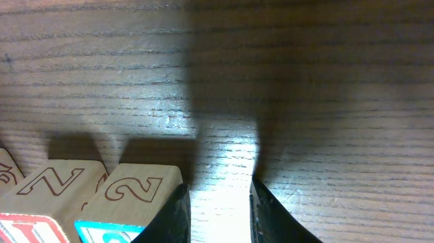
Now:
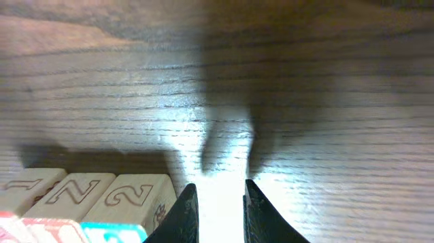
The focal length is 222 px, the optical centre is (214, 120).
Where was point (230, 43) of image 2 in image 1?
[264, 0]
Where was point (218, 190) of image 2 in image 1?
[233, 181]
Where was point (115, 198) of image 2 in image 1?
[117, 192]
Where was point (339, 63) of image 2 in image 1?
[397, 28]
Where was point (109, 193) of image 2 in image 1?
[109, 186]
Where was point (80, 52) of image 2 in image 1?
[72, 10]
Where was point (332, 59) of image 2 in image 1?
[390, 22]
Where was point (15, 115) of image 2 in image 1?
out of view
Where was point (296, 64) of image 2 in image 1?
[344, 29]
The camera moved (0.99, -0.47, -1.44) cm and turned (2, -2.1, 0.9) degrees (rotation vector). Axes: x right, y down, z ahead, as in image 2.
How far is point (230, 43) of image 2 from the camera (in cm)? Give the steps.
In image 1: (264, 0)
Lens distortion: small
Without the rotation = (264, 0) rotated by (-2, 2.1, -0.9) degrees = (270, 8)
Disparity in x = 270 − 230 = 40 px
Pixels from centre = 270 − 214 = 56 px
Depth = (focal length × move right − pixels from centre × move ahead) / disparity = (222 × 0.99 − 56 × (-1.44)) / 40 = (219.78 − (-80.64)) / 40 = 300.42 / 40 = 7.5 cm
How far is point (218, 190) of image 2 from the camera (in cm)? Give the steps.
In image 1: (233, 181)
Lens distortion: small
Without the rotation = (233, 181) rotated by (-2, 2.1, -0.9) degrees = (242, 189)
Disparity in x = 242 − 218 = 24 px
Pixels from centre = 242 − 214 = 28 px
Depth = (focal length × move right − pixels from centre × move ahead) / disparity = (222 × 0.99 − 28 × (-1.44)) / 24 = (219.78 − (-40.32)) / 24 = 260.1 / 24 = 10.8 cm
